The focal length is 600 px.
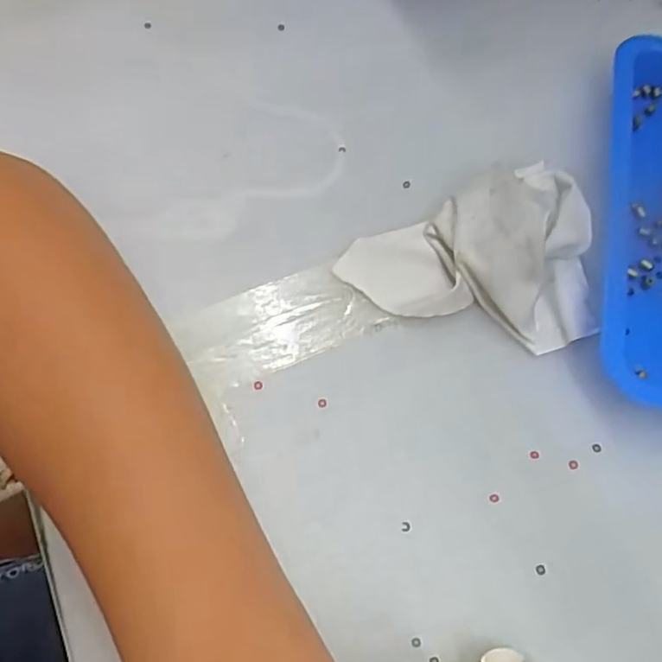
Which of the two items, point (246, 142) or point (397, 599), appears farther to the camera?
point (246, 142)

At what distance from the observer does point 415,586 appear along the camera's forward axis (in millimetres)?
248

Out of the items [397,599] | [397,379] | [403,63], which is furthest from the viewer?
[403,63]

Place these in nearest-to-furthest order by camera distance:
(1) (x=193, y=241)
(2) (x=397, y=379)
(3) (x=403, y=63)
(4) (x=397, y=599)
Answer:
(4) (x=397, y=599), (2) (x=397, y=379), (1) (x=193, y=241), (3) (x=403, y=63)

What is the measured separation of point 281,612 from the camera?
190 millimetres

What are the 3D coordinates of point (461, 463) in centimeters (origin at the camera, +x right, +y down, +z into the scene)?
(5.8, 5.9, 26.9)

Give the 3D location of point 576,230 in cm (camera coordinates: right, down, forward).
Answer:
(11.7, -4.8, 28.6)

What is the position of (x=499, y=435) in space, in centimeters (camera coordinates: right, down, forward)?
(7.7, 4.7, 27.4)

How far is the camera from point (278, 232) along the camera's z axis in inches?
12.19

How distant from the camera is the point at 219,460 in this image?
21.4cm

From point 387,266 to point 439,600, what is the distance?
154 mm

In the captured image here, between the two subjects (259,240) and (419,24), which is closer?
(259,240)

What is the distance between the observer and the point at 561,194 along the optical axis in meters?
0.30

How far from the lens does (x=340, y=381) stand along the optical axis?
0.916 ft

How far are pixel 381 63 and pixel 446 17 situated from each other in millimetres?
51

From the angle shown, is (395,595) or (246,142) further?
(246,142)

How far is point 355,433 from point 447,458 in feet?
0.14

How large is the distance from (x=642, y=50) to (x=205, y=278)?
0.879 ft

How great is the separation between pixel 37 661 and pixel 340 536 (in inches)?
9.74

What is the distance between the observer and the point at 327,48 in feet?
1.17

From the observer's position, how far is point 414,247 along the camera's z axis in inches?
12.03

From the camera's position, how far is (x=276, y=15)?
0.36 m

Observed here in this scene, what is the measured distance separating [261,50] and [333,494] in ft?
0.83
